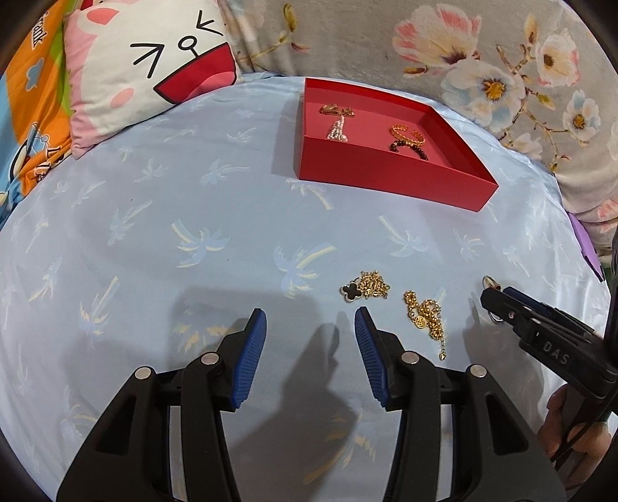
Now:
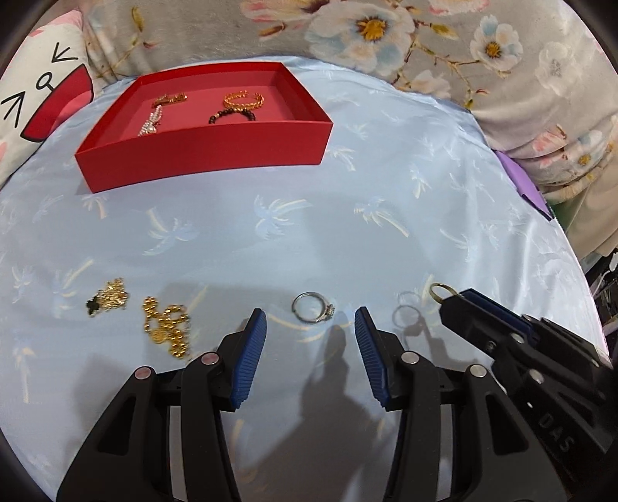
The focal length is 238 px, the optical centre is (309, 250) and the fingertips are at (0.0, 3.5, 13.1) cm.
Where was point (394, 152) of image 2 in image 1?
[514, 210]
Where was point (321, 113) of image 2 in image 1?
[486, 173]
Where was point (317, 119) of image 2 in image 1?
[484, 177]
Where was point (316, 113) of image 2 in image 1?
[481, 171]
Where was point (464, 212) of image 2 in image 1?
[553, 266]
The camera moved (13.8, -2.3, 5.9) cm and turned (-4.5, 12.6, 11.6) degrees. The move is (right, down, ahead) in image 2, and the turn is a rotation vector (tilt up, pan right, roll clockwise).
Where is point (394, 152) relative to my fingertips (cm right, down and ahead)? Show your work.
Match in image 1: (514, 210)
Lens distortion: too large to triangulate
Estimated depth ≈ 27.8 cm
Right of the camera ≈ 11.2 cm
Down from the camera ≈ -12.8 cm
Offset = (right, down, depth) − fingertips = (11.2, -12.8, 27.8) − (0.0, 3.5, 13.1) = (11.2, -16.3, 14.7) cm
Would the fingertips close on that exact spot? no
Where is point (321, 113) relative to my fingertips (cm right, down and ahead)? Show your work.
Match in image 1: (486, 173)
Lens distortion: too large to triangulate
Estimated depth ≈ 20.8 cm
Right of the camera ≈ 1.2 cm
Down from the camera ≈ -13.6 cm
Offset = (right, down, depth) − fingertips = (1.2, -13.6, 20.8) − (0.0, 3.5, 13.1) = (1.2, -17.1, 7.7) cm
Would the fingertips close on that exact spot? no
